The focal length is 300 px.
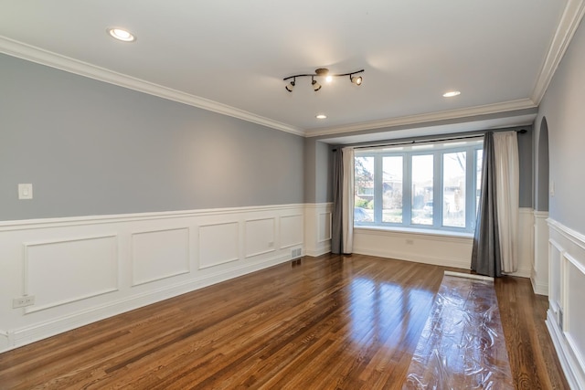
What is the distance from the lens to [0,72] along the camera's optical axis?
7.73 feet

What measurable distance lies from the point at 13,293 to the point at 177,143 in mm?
2071

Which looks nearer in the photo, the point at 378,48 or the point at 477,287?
the point at 378,48

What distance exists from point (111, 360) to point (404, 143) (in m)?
5.11

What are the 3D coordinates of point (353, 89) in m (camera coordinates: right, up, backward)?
(0.69, 1.20, -3.36)

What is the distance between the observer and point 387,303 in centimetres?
340

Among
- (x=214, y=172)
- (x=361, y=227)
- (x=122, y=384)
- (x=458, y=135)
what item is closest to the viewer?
(x=122, y=384)

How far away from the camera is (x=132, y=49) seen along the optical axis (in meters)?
2.49

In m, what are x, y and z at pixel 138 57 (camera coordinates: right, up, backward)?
(-1.37, 1.22, -2.63)

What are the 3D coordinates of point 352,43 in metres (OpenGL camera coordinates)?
(0.47, 1.20, -2.34)

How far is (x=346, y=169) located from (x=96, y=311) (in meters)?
4.58

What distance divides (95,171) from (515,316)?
14.8 feet

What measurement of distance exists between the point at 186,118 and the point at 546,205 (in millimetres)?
4605

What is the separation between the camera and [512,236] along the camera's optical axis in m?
4.43

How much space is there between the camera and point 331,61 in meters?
2.66

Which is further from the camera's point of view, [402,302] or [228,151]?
[228,151]

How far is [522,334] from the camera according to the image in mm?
2674

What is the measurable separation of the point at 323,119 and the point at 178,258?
118 inches

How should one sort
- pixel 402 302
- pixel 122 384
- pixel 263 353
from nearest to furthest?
1. pixel 122 384
2. pixel 263 353
3. pixel 402 302

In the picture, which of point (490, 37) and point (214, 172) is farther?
point (214, 172)

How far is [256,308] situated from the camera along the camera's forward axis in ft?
10.7

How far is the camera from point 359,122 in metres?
5.02

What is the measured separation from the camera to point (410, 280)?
428 cm
